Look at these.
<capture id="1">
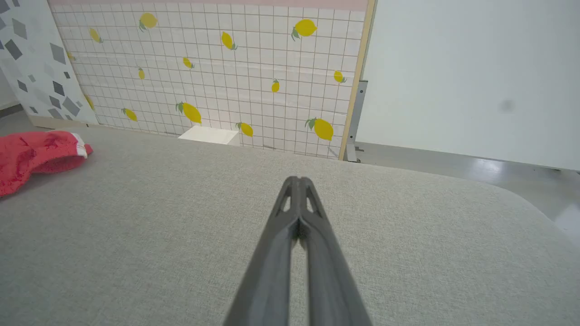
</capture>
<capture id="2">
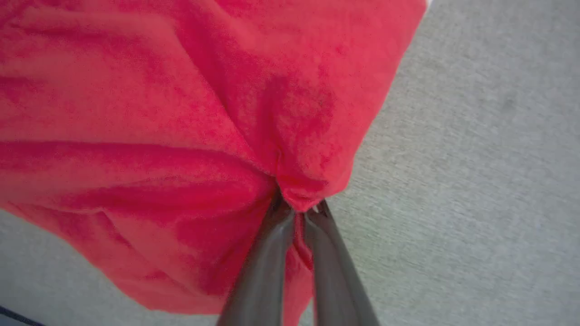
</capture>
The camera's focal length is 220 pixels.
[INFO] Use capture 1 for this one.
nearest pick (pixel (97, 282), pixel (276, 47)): pixel (97, 282)
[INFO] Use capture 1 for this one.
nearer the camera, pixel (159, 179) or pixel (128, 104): pixel (159, 179)
